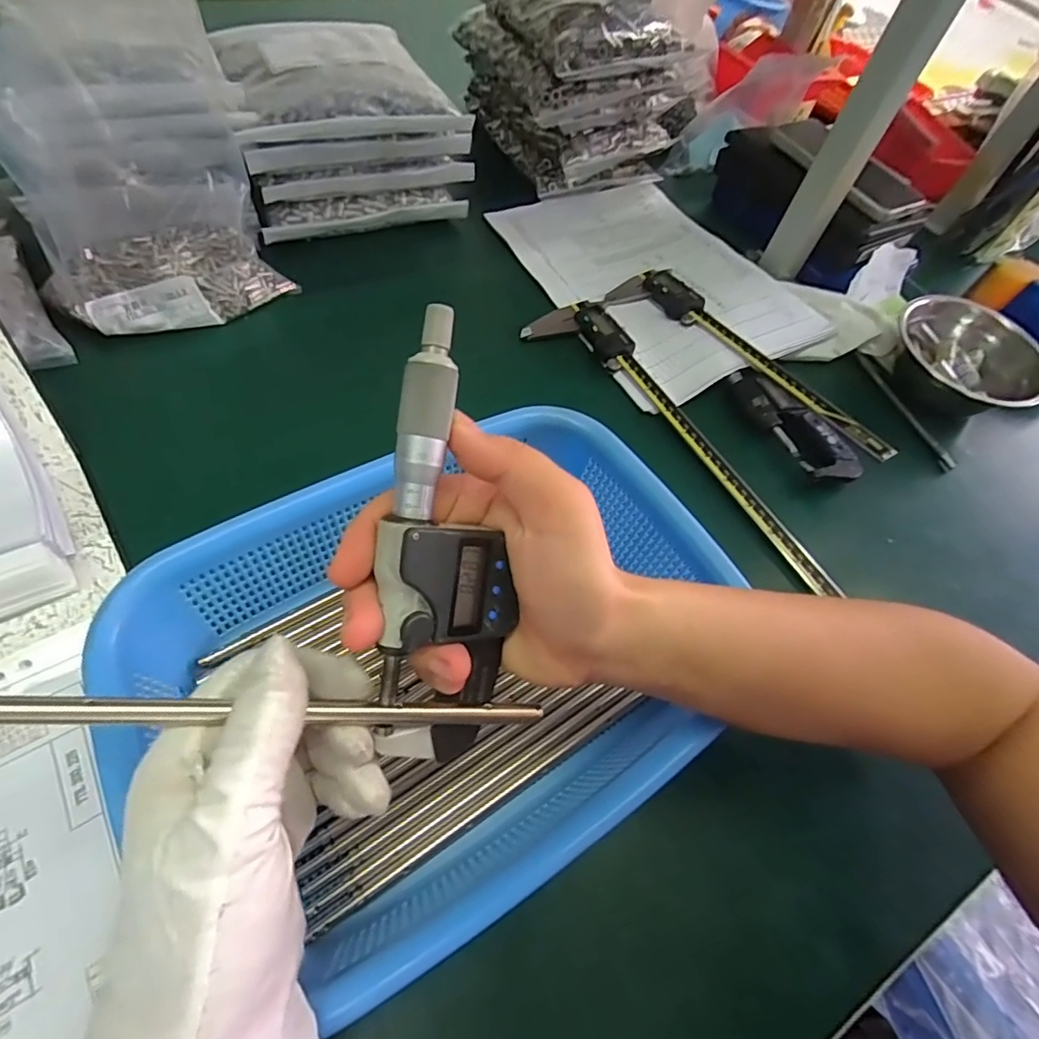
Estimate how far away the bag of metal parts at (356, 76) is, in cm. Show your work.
Edge pixels: (235, 129), (470, 116)
Actual size ≈ 20.6 cm
Apparent size = sqrt((470 - 235)^2 + (129 - 116)^2) = 235 px
Focal length ≈ 550 px
Depth = focal length * actual size / apparent size = 550 * 20.6 / 235 = 48.2 cm
